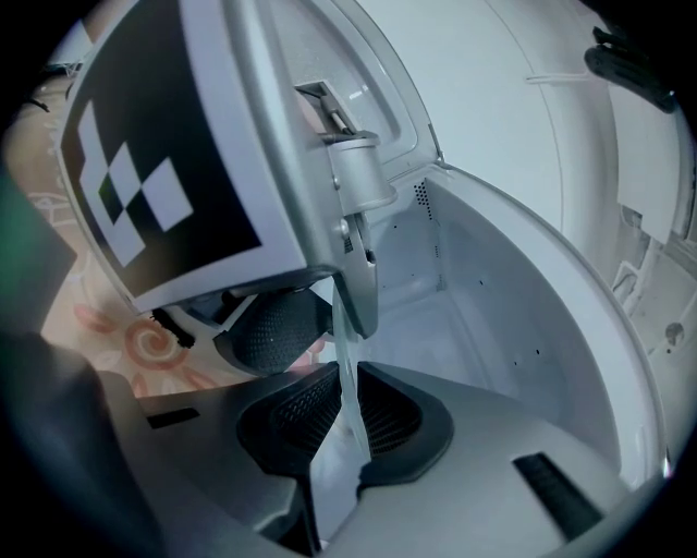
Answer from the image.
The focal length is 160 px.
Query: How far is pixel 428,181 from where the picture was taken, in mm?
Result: 163 mm.
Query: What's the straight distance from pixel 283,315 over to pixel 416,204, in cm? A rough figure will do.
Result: 20 cm.
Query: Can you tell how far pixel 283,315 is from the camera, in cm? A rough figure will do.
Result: 11 cm.
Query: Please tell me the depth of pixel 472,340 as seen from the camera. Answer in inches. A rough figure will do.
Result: 10 in.
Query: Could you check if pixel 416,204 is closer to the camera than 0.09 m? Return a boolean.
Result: False
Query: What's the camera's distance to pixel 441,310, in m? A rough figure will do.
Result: 0.32 m.
